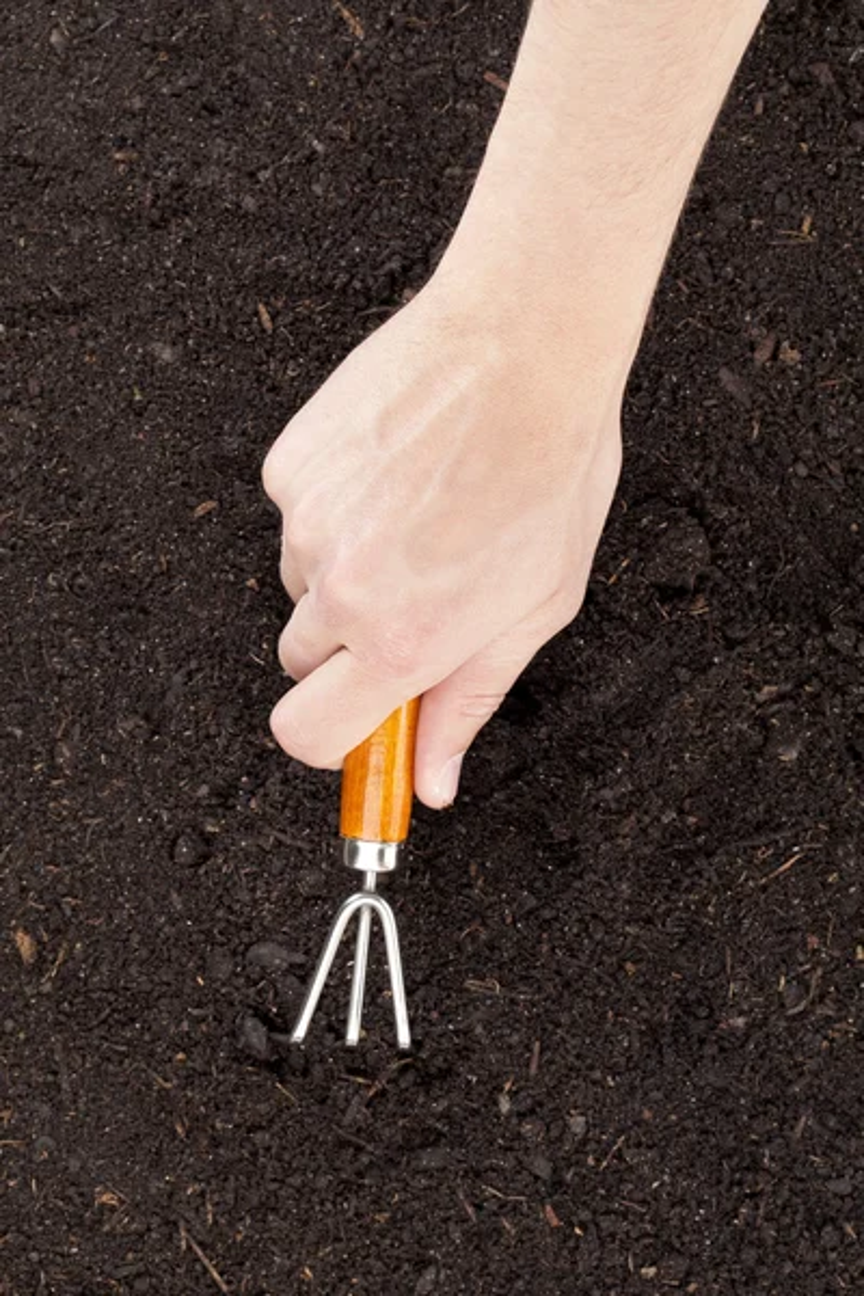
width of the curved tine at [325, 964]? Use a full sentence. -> The real width of the curved tine at [325, 964] is roughly 0.004 metres.
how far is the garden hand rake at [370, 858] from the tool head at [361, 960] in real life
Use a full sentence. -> Measured point to point, the tool head at [361, 960] and the garden hand rake at [370, 858] are 0.029 metres apart.
